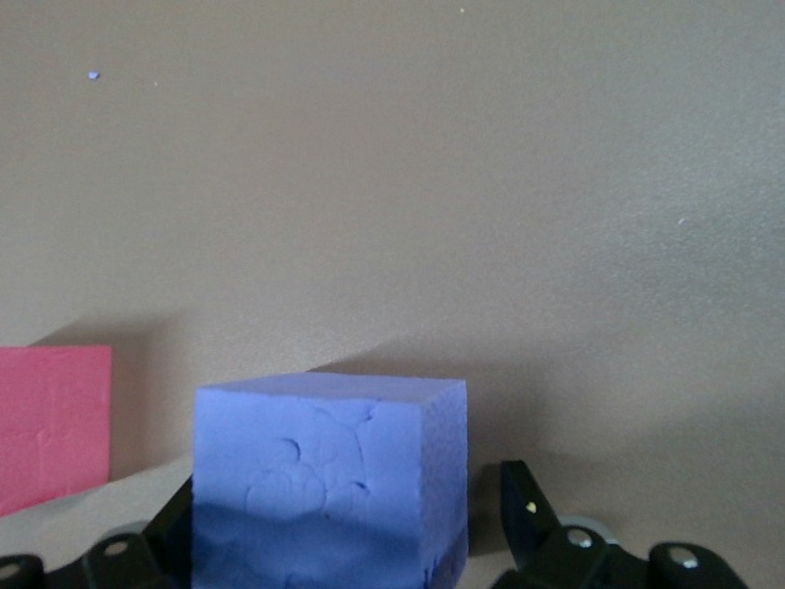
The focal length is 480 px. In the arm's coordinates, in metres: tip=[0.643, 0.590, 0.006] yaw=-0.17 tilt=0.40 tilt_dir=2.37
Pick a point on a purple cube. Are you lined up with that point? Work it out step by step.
Purple cube: pixel (333, 477)
Where the gripper would land: (364, 469)
Gap right in the picture: about 0.015 m, ignoring height (the point only appears left of the landing spot because of the viewpoint)
Gap up in the picture: about 0.013 m
Picture right, in the arm's axes = (cos(yaw), sin(yaw)) = (cos(-0.17), sin(-0.17)) = (0.986, -0.169)
Picture up, in the arm's axes = (-sin(yaw), cos(yaw)) = (0.169, 0.986)
Move = gap right * picture right + gap up * picture up = 0.015 * (0.986, -0.169) + 0.013 * (0.169, 0.986) = (0.017, 0.010) m
Goal = tip + move = (0.643, 0.590) + (0.017, 0.010) = (0.660, 0.600) m
Length of the move = sqrt(0.017^2 + 0.010^2) = 0.01972 m
Lined up (within 0.02 m)? 0.01972 < 0.02, so yes
